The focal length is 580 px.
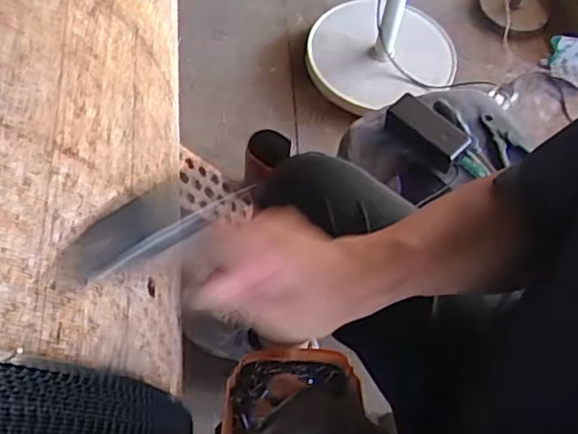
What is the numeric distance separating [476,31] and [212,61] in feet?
2.080

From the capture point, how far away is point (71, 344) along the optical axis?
14.82 inches

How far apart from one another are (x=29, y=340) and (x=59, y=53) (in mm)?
234

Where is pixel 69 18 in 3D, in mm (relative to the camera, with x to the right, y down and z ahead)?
(-185, -167, 489)

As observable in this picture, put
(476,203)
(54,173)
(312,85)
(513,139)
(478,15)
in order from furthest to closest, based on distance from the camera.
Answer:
(478,15) → (312,85) → (513,139) → (476,203) → (54,173)

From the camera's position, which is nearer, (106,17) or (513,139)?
(106,17)

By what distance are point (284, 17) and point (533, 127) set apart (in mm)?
613

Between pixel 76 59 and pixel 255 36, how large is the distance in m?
0.907

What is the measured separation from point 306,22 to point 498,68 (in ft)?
1.488

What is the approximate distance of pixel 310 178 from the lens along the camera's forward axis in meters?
0.603

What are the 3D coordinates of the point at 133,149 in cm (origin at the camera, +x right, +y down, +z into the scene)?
(-13.7, -6.0, 51.5)

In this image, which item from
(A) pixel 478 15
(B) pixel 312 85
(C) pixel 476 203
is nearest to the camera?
(C) pixel 476 203

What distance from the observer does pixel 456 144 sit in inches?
33.70

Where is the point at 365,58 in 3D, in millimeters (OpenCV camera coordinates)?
(165, -343, 1258)

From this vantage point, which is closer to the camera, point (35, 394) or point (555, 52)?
point (35, 394)

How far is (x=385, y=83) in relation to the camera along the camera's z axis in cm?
122.3

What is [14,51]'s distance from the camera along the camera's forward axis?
16.91 inches

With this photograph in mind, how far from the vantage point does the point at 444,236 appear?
0.441m

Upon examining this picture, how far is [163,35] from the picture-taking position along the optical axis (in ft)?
2.168

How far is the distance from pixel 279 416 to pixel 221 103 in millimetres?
948

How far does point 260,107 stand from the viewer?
128.0 cm

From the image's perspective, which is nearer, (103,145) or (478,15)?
(103,145)

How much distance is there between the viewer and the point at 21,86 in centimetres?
42.4
